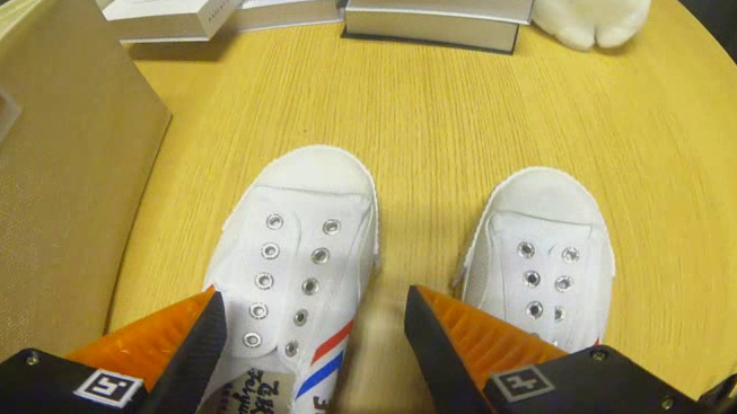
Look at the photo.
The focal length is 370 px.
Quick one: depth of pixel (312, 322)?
~0.160 meters

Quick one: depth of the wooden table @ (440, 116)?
~0.276 meters

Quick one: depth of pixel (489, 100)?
~0.279 meters

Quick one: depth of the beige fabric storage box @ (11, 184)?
~0.123 meters

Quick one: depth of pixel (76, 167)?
~0.177 meters

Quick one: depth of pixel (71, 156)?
~0.171 meters

